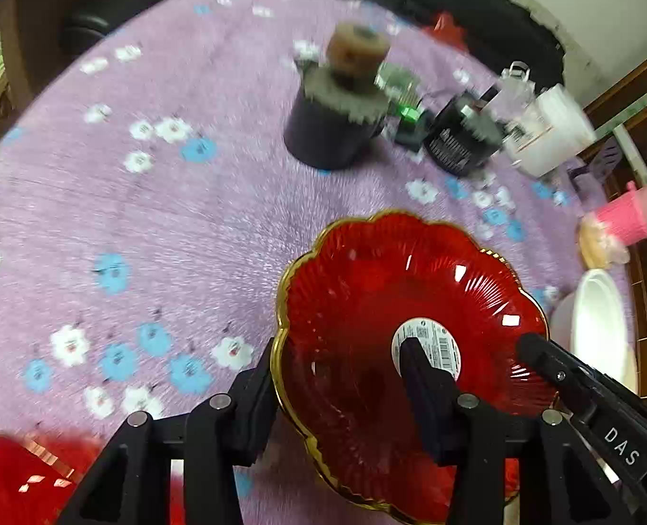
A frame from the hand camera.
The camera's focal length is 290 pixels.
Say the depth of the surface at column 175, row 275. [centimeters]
14.4cm.
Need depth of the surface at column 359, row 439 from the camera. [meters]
0.120m.
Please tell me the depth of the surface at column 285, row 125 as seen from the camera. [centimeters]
19.3cm.
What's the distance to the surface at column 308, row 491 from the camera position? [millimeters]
126mm.
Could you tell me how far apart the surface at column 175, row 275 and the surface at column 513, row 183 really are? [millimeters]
326mm.
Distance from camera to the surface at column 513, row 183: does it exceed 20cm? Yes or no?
Yes.
